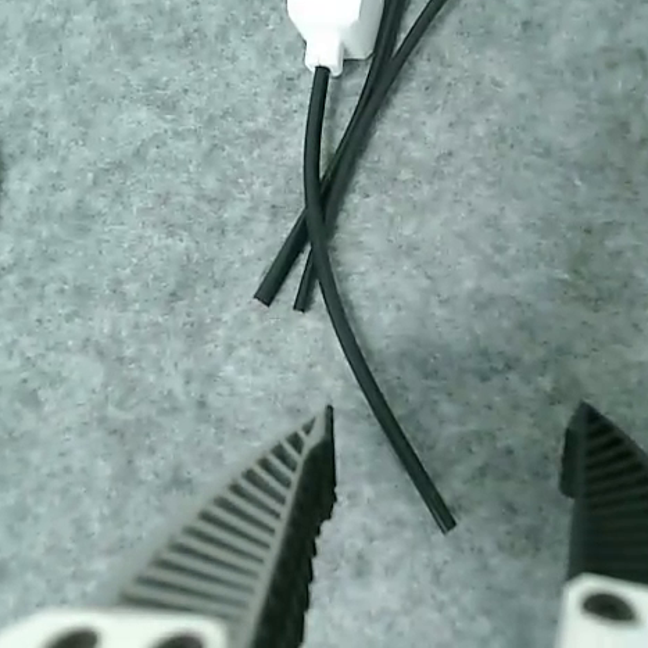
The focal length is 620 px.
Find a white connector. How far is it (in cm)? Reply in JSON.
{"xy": [337, 17], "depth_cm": 16.0}
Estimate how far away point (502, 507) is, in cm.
15.5
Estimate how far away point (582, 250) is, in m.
0.166
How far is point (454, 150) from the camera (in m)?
0.174
